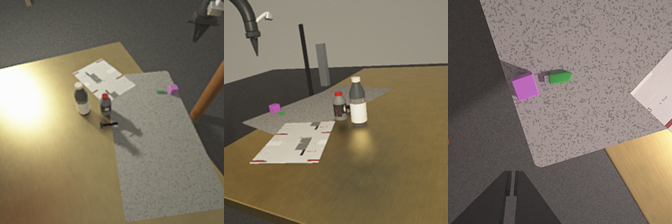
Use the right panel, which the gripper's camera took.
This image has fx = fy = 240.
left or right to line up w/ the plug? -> Right.
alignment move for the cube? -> Right by 0.7 cm, then up by 2.8 cm.
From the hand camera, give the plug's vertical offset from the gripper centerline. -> Up by 3.8 cm.
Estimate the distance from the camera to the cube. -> ~37.7 cm.
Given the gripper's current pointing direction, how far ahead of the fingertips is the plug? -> ~25.9 cm.
